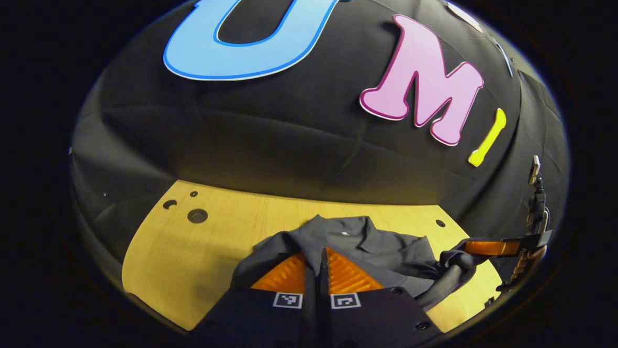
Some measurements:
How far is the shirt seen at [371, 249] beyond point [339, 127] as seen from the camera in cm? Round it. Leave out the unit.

5

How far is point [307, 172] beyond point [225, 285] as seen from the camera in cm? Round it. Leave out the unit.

19

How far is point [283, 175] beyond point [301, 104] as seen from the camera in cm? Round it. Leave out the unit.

13

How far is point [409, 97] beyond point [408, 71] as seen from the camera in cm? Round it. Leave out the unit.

4

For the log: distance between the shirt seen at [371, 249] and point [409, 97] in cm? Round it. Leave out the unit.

42

